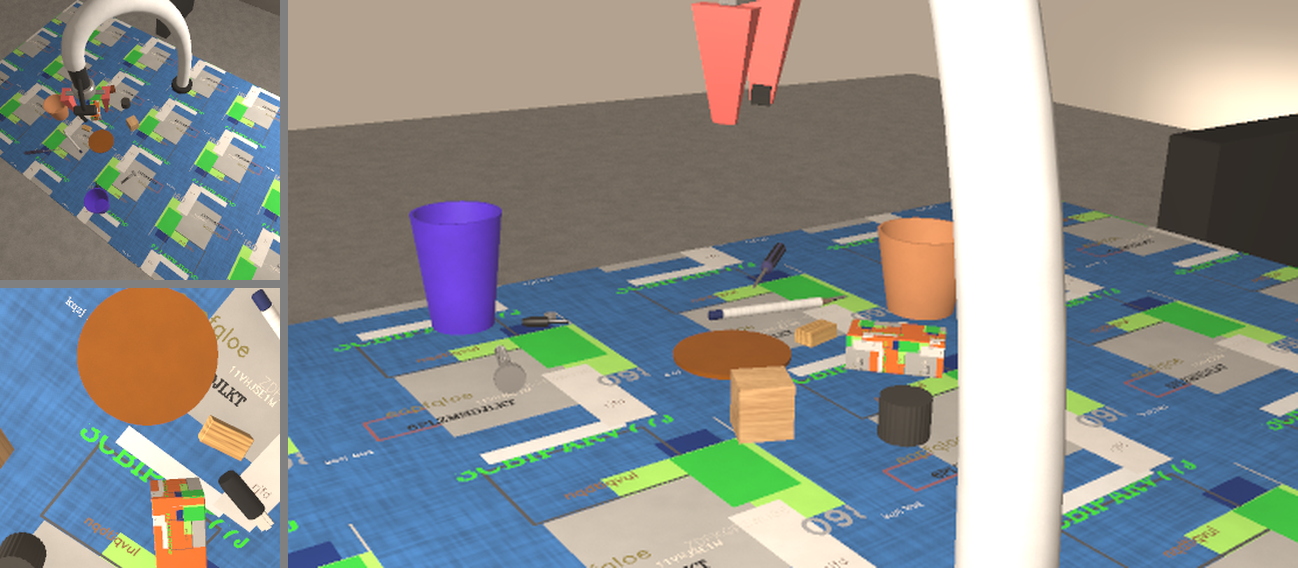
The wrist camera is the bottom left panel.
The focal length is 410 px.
* **direct distance the box at x=179, y=534–the coaster at x=147, y=354:** 133 millimetres
* **lens-to-cap at x=17, y=566 distance:** 313 millimetres
* **point-to-point distance the block at x=226, y=438–the spot at pixel x=240, y=381:** 43 millimetres
* **the block at x=226, y=438 camera range:** 300 millimetres
* **lens-to-coaster at x=147, y=354 distance:** 288 millimetres
* **lens-to-box at x=179, y=534 distance:** 306 millimetres
* **the spot at pixel x=113, y=352 depth (from camera):** 287 millimetres
* **true distance the cap at x=17, y=566 to the plug at x=245, y=499:** 179 millimetres
